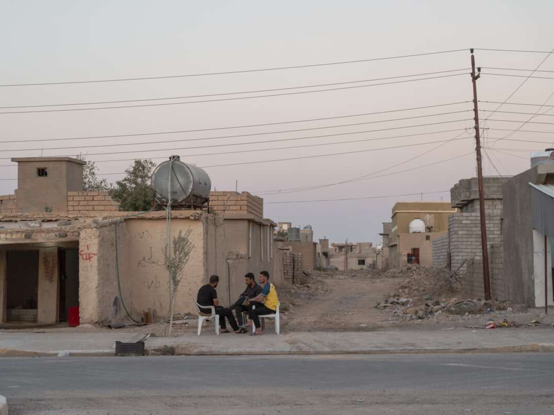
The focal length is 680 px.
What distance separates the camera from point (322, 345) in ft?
43.9

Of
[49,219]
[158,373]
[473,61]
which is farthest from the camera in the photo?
[473,61]

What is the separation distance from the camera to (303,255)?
5863 cm

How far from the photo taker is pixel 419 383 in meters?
8.64

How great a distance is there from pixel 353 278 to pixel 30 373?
1741 inches

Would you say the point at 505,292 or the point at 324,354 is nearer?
the point at 324,354

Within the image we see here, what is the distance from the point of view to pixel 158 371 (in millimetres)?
9986

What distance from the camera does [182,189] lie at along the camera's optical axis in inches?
744

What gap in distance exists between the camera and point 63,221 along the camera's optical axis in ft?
58.0

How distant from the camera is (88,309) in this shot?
654 inches

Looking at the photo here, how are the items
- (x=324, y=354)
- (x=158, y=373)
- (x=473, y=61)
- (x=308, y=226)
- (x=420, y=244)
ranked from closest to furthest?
(x=158, y=373) < (x=324, y=354) < (x=473, y=61) < (x=420, y=244) < (x=308, y=226)

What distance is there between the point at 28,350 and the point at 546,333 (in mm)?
10444

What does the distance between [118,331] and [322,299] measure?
16756mm

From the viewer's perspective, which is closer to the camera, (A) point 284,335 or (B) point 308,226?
(A) point 284,335

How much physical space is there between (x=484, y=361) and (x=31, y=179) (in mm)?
26899

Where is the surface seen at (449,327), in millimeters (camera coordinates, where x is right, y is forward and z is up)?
(4133, 16400, -2874)

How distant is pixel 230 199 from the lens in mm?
26806

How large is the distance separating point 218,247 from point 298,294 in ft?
47.2

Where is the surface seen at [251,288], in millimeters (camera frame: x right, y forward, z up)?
(-578, 15501, -1832)

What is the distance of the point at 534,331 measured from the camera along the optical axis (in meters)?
14.7

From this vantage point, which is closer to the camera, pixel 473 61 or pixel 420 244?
pixel 473 61

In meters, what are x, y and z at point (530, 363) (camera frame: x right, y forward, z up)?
(3.82, 10.33, -2.35)

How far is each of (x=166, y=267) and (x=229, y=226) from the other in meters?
9.05
